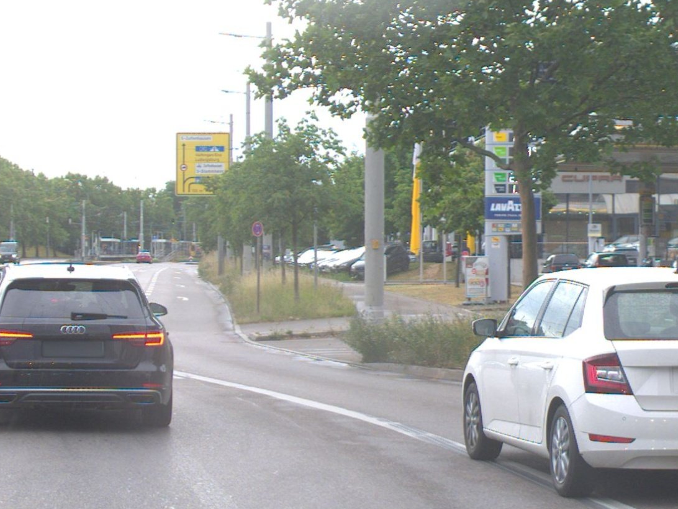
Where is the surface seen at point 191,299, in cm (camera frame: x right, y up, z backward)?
(-120, -36, -1732)

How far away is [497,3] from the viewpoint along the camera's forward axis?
2790 cm

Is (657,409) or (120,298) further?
(120,298)

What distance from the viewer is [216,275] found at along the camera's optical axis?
17.3m

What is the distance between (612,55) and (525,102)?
17.6ft

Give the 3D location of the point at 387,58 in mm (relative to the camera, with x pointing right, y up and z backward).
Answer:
(776, 3128, -34154)

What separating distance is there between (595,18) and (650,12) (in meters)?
1.00

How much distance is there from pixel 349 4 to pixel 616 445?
18553mm

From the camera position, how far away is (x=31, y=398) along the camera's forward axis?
56.0 ft

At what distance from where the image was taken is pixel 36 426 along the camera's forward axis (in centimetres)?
1813

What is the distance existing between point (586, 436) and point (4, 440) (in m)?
6.03

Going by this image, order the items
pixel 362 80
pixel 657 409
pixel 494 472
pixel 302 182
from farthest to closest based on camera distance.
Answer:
pixel 302 182 → pixel 362 80 → pixel 494 472 → pixel 657 409

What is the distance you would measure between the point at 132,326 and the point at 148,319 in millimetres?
191

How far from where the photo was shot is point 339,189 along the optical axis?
61.6 meters

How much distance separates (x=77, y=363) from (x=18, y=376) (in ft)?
1.57

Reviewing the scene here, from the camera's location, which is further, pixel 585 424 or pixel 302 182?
pixel 302 182

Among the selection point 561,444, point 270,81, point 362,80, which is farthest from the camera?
point 270,81

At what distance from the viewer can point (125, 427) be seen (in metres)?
19.0

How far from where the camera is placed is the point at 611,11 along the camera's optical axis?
30079mm

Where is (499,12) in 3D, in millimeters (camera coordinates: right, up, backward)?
(2115, 3165, -28003)

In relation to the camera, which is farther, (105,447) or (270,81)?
(270,81)

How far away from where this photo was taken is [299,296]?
65356mm

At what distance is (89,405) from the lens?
56.1ft
